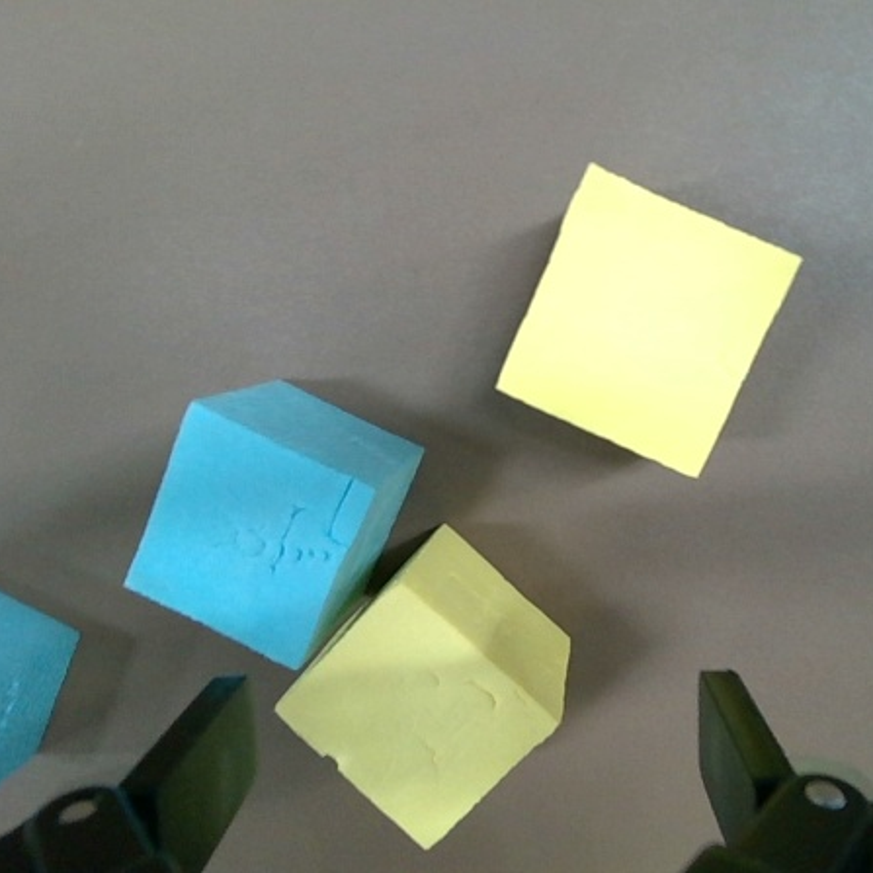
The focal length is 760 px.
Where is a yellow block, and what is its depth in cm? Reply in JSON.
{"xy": [430, 690], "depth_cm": 21.7}
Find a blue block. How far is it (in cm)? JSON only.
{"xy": [272, 526], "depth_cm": 21.6}
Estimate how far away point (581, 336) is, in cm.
19.9
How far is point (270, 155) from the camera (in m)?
0.260
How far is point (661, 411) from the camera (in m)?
0.200
